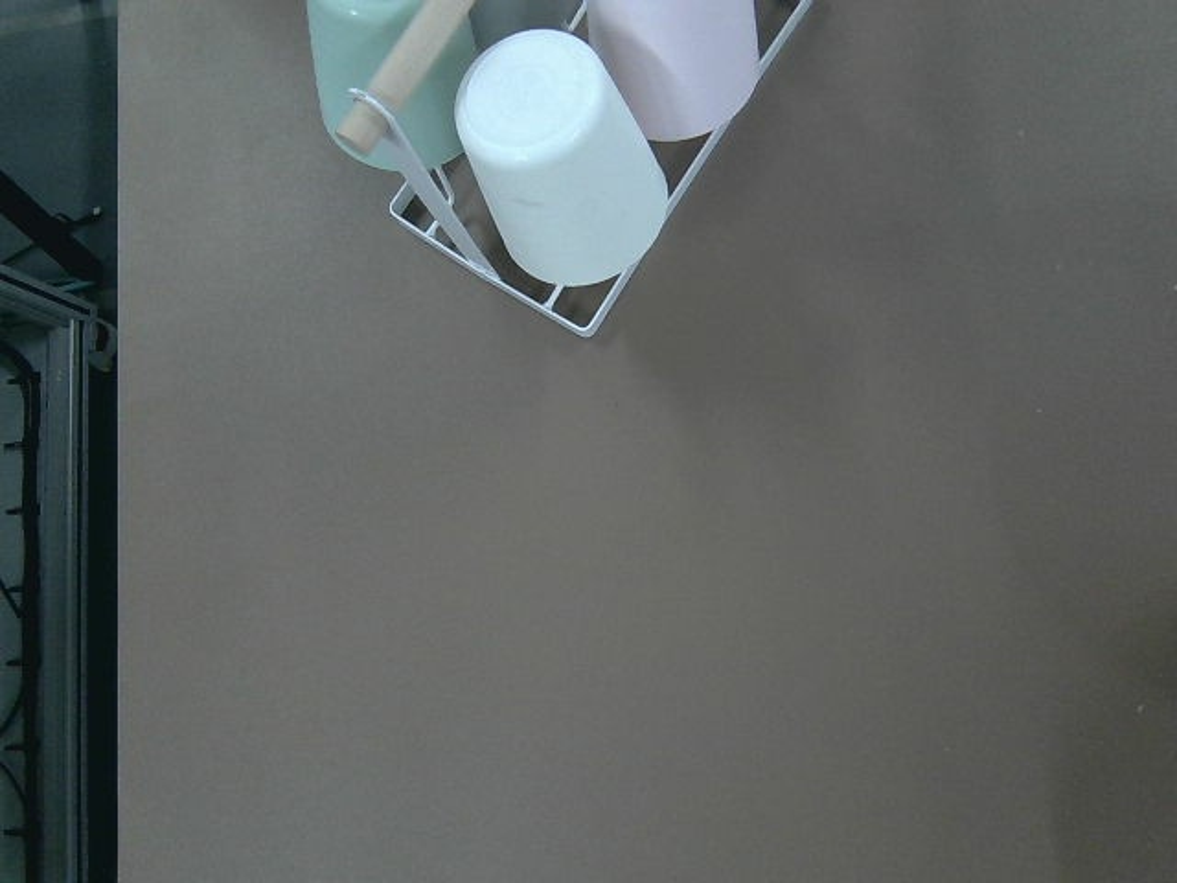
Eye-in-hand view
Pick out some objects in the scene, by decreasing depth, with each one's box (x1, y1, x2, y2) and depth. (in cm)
white wire rack: [351, 0, 813, 338]; 36.7 cm
light pink cup: [587, 0, 760, 142]; 33.8 cm
mint green cup: [307, 0, 476, 171]; 32.3 cm
white cup: [456, 29, 668, 285]; 31.1 cm

